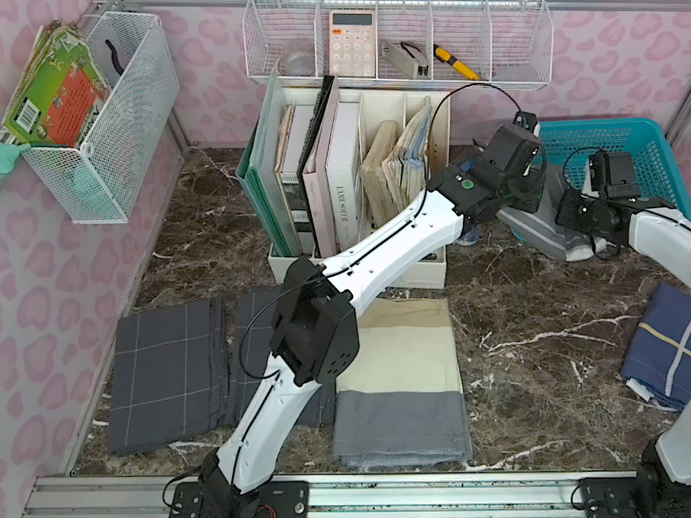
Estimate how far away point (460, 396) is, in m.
0.844
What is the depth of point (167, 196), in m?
1.196
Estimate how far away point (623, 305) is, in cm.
96.2
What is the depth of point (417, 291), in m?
0.980
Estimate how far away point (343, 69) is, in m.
0.977
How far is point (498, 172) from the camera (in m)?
0.664
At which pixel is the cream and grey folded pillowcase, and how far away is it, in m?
(406, 408), 0.830 m
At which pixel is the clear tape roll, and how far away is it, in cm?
(301, 65), 100.0 cm
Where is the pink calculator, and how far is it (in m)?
(353, 51), 0.966 m
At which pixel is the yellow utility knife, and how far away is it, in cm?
(460, 66), 99.6 cm
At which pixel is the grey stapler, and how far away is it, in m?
(404, 54), 1.009 m
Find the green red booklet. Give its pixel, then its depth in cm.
(62, 89), 74.8 cm
